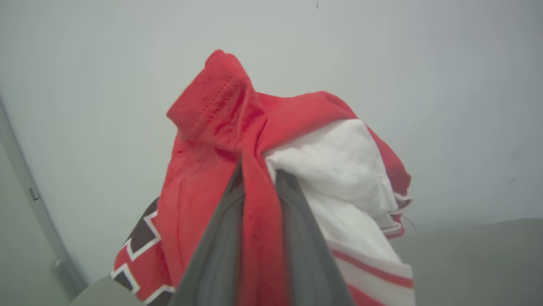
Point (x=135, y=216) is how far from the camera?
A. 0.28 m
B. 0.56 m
B. 0.56 m
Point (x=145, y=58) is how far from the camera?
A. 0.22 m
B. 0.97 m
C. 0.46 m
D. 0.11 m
C. 0.46 m
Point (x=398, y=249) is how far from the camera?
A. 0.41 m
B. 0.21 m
A. 0.41 m
